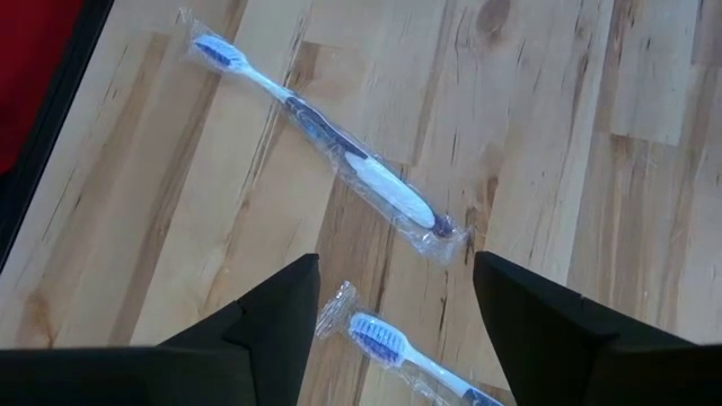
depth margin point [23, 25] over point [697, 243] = 8 centimetres
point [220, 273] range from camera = 20 centimetres
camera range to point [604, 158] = 19 centimetres
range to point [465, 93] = 21 centimetres
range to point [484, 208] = 20 centimetres
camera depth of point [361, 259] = 20 centimetres
